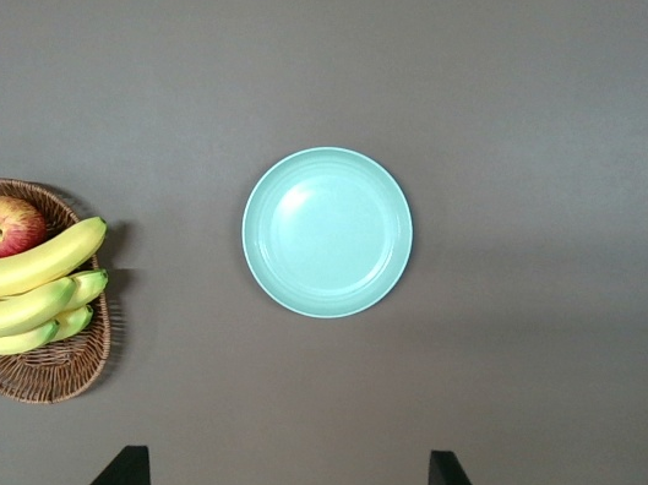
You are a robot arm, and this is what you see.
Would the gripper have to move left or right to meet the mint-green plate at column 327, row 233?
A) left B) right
B)

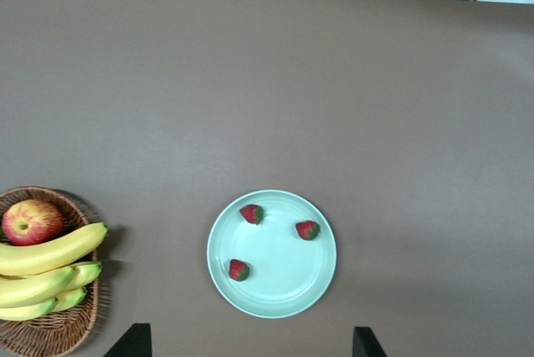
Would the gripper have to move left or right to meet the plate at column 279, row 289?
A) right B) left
A)

